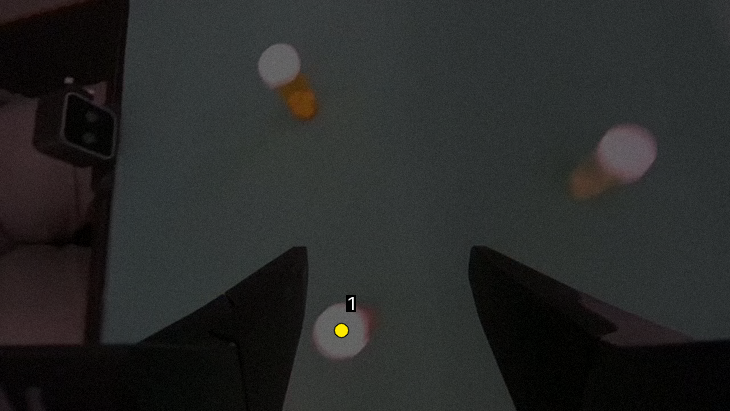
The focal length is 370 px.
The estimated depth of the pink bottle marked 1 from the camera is 19.0 centimetres.
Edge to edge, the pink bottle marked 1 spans 3.0 centimetres.
